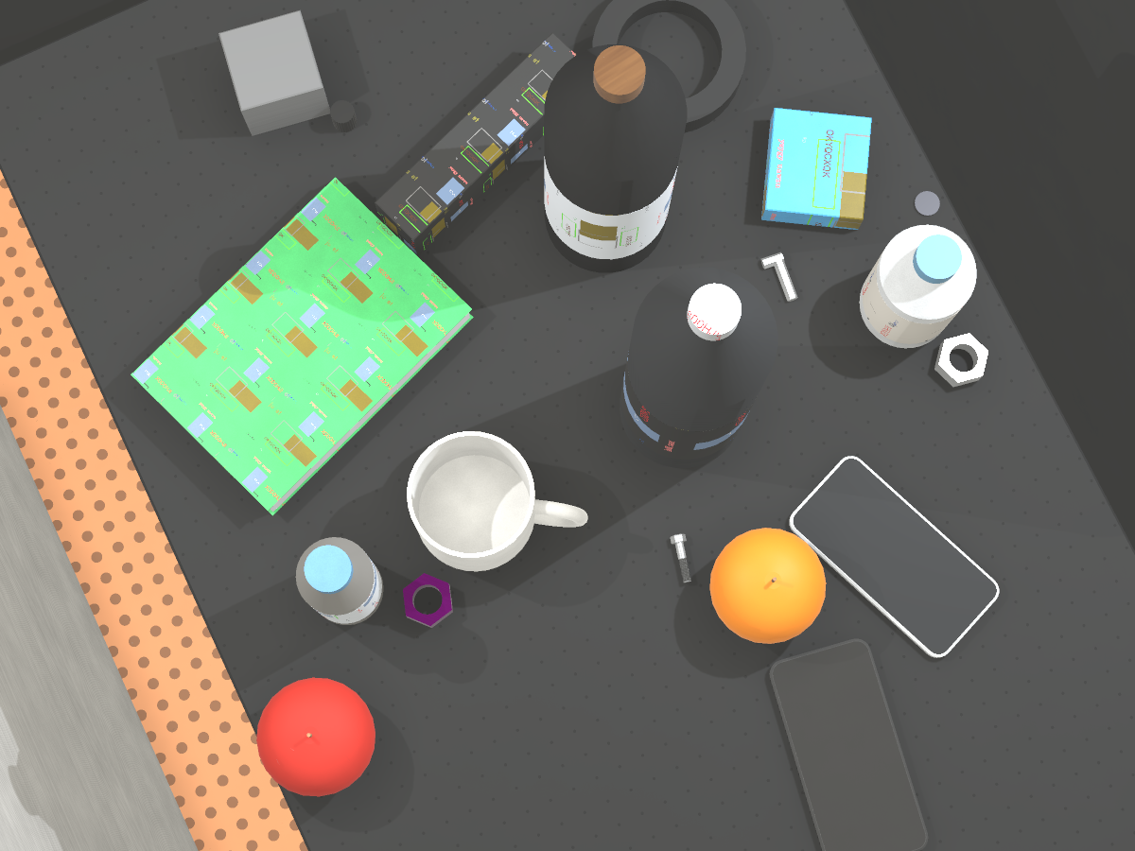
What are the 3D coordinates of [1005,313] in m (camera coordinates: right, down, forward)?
(0.314, -0.080, 1.542)

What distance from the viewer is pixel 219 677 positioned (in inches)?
90.55

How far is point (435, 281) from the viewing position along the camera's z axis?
1.514m

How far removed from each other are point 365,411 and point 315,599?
16.1cm

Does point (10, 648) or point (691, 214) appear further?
point (10, 648)

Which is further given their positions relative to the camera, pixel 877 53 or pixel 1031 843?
pixel 877 53

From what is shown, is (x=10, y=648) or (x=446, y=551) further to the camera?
(x=10, y=648)

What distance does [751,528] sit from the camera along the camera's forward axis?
151.4cm

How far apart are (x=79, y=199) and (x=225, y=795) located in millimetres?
916

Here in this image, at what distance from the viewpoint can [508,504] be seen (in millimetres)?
1511

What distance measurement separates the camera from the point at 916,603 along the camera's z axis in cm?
149.7

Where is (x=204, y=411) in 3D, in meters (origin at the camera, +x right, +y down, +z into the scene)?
(-0.252, -0.010, 1.497)

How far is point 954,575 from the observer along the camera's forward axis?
1501 millimetres

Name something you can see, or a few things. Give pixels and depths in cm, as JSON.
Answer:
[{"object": "phone", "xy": [847, 750], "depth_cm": 148.0}, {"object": "hex key", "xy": [781, 274], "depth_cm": 153.8}]

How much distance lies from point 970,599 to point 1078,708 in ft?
0.348

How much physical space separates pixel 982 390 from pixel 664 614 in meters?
0.278

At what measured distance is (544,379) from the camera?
1.530 meters

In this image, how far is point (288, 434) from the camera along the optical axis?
1.495 metres
